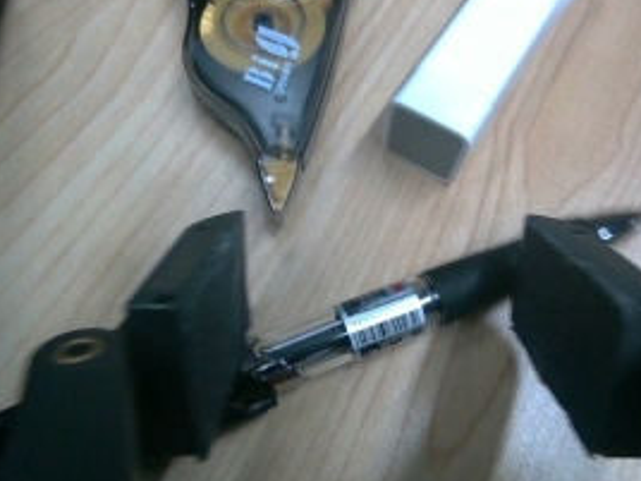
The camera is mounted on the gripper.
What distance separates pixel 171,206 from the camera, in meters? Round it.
0.12 meters.

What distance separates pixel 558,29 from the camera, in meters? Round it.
0.15 meters.

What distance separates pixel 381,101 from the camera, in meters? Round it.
0.13 meters.

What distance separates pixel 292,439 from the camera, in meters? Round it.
0.10 meters.

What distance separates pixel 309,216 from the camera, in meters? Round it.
0.12 meters.

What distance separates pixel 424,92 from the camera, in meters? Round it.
0.11 meters.

